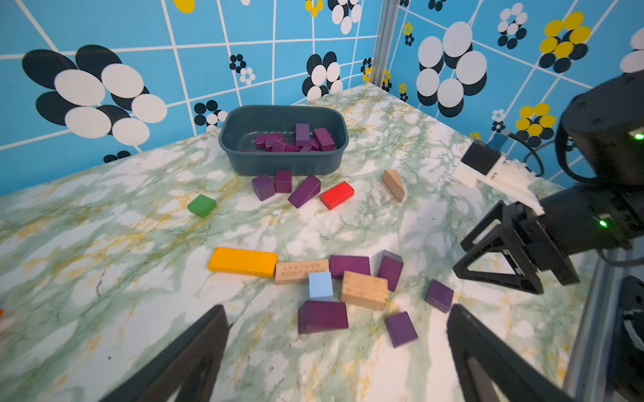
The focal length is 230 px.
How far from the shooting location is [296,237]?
0.372m

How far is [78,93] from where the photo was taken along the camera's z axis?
37.4 centimetres

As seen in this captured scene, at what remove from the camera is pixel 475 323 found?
0.081 metres

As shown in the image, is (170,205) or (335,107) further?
(335,107)

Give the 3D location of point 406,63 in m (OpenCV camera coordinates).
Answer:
(0.243, -0.390, 0.754)

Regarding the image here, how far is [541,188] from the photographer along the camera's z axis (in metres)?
0.511

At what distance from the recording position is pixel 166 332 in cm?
26.9

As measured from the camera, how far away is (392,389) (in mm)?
255

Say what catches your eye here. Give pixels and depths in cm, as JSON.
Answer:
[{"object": "tan wedge", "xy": [393, 184], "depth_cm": 44.3}, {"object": "yellow bar", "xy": [243, 261], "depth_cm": 32.0}, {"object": "light-blue cube", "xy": [321, 285], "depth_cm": 29.4}]

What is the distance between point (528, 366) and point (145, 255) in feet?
1.386

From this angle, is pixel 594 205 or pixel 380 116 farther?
pixel 380 116

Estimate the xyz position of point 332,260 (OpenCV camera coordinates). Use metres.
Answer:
(0.000, 0.101, 0.336)

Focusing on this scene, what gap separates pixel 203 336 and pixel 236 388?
0.230 metres

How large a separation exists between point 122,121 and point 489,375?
60.2cm

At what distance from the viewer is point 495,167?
24.2 cm

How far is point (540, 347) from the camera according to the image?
0.968 ft

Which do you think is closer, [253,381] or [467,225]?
[253,381]

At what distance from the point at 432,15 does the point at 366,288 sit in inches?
28.18
